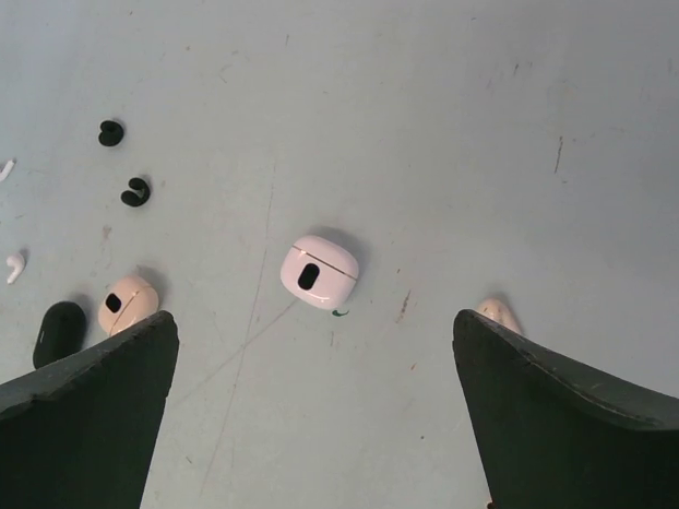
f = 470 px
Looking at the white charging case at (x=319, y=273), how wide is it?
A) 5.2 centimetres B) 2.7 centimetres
A
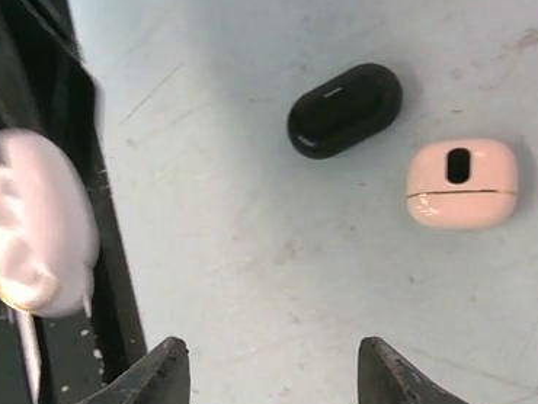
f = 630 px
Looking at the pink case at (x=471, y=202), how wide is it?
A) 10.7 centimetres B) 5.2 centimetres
B
